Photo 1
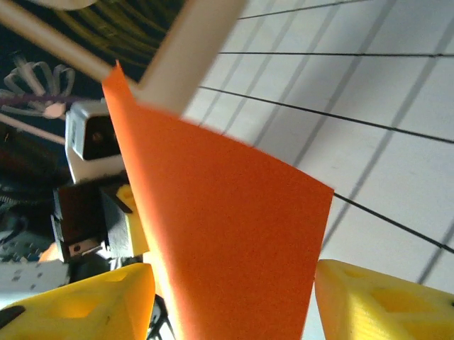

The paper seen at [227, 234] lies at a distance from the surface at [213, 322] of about 0.030 m.
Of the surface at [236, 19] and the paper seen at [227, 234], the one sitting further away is the surface at [236, 19].
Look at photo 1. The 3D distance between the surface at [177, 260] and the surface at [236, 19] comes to 0.765 m.
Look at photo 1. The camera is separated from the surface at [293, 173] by 0.095 m.
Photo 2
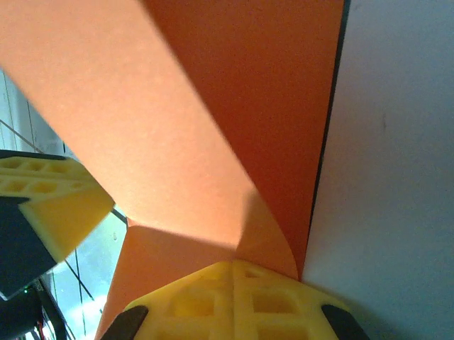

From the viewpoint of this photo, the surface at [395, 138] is 0.055 m away.
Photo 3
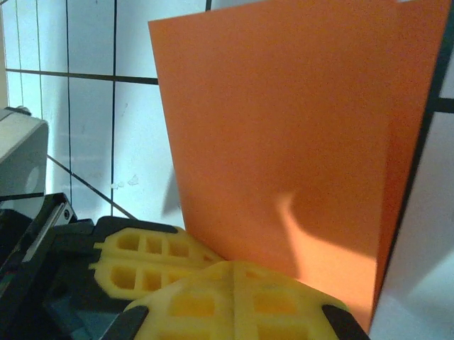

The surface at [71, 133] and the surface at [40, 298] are 0.218 m apart.
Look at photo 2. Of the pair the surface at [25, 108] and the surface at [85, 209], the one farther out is the surface at [25, 108].
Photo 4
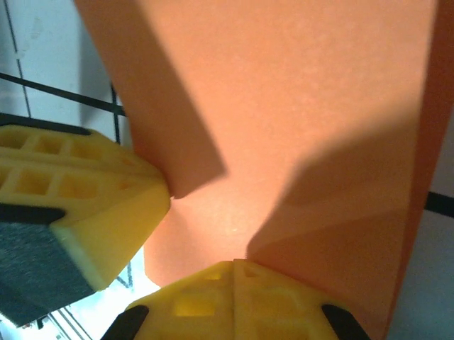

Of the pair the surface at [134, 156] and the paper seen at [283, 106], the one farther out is the surface at [134, 156].
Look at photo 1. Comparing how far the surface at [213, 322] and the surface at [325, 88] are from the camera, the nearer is the surface at [213, 322].
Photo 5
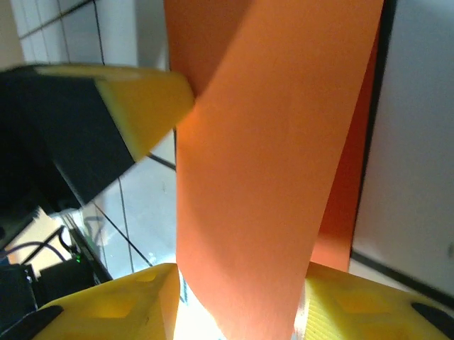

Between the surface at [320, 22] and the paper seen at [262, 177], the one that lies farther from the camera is the paper seen at [262, 177].
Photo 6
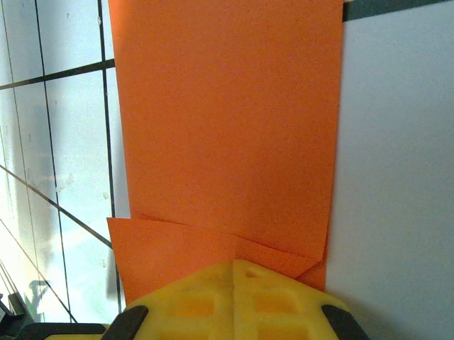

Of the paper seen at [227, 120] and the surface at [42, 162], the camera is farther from the surface at [42, 162].
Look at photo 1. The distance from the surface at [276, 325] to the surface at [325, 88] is 0.401 m.
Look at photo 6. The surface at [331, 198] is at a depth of 0.069 m.
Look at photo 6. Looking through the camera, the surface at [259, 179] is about 0.083 m away.
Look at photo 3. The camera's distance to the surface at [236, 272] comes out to 0.079 m.
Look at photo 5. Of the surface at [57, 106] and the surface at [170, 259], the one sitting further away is the surface at [170, 259].
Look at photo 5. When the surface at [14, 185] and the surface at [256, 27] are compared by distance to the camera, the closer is the surface at [256, 27].
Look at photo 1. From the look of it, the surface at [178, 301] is 0.094 m from the camera.
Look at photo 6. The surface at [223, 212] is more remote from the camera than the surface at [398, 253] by 0.034 m.
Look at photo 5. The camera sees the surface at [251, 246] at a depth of 0.116 m.
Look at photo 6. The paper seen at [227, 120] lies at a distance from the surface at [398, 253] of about 0.057 m.
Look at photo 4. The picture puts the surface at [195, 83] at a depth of 0.083 m.
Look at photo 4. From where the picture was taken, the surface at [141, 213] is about 0.092 m away.
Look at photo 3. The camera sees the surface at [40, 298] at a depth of 0.107 m.
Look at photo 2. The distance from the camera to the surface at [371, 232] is 0.061 m.
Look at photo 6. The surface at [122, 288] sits 0.162 m from the camera.
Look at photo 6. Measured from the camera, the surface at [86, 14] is 0.144 m away.
